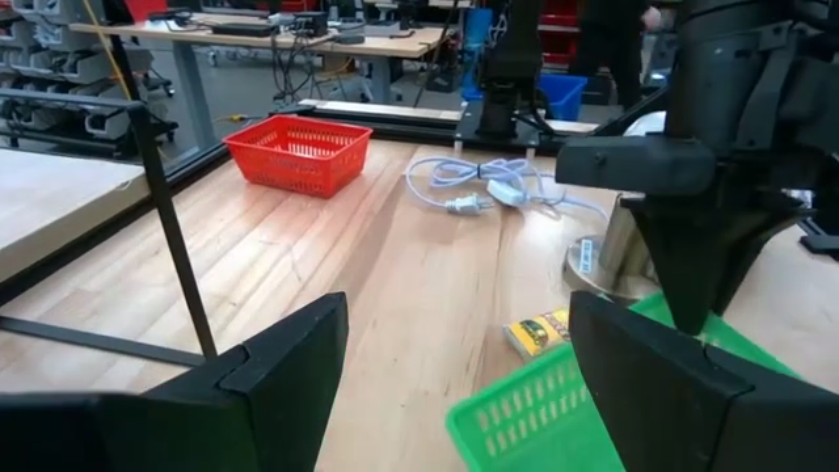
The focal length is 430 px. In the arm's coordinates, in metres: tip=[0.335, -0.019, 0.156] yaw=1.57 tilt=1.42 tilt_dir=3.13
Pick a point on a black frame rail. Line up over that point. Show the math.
Black frame rail: pixel (33, 328)
Spot straight below the gripper: below the image
Error right in the image ~ -0.309 m
Error up in the image ~ 0.165 m
Image right, in the arm's axes = (cos(yaw), sin(yaw)) = (cos(1.57), sin(1.57)) = (0.001, 1.000)
Image up, in the arm's axes = (-sin(yaw), cos(yaw)) = (-1.000, 0.001)
Move = error right * image right + error up * image up = -0.309 * (0.001, 1.000) + 0.165 * (-1.000, 0.001) = (-0.165, -0.309) m
Goal = tip + move = (0.335, -0.019) + (-0.165, -0.309) = (0.170, -0.328) m
Length of the move = sqrt((-0.165)**2 + (-0.309)**2) = 0.350 m
Already lined up (within 0.02 m)? 0.350 >= 0.02, so no
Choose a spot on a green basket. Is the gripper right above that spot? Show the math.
Green basket: pixel (526, 426)
Spot straight below the gripper: below the image
Error right in the image ~ 0.051 m
Error up in the image ~ 0.073 m
Image right, in the arm's axes = (cos(yaw), sin(yaw)) = (cos(1.57), sin(1.57)) = (0.001, 1.000)
Image up, in the arm's axes = (-sin(yaw), cos(yaw)) = (-1.000, 0.001)
Move = error right * image right + error up * image up = 0.051 * (0.001, 1.000) + 0.073 * (-1.000, 0.001) = (-0.073, 0.051) m
Goal = tip + move = (0.335, -0.019) + (-0.073, 0.051) = (0.262, 0.032) m
Length of the move = sqrt((-0.073)**2 + 0.051**2) = 0.089 m
Lined up (within 0.02 m)? 0.089 >= 0.02, so no
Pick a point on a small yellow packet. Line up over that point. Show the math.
Small yellow packet: pixel (538, 333)
Spot straight below the gripper: below the image
Error right in the image ~ 0.075 m
Error up in the image ~ 0.148 m
Image right, in the arm's axes = (cos(yaw), sin(yaw)) = (cos(1.57), sin(1.57)) = (0.001, 1.000)
Image up, in the arm's axes = (-sin(yaw), cos(yaw)) = (-1.000, 0.001)
Move = error right * image right + error up * image up = 0.075 * (0.001, 1.000) + 0.148 * (-1.000, 0.001) = (-0.148, 0.075) m
Goal = tip + move = (0.335, -0.019) + (-0.148, 0.075) = (0.187, 0.056) m
Length of the move = sqrt((-0.148)**2 + 0.075**2) = 0.166 m
Already lined up (within 0.02 m)? 0.166 >= 0.02, so no
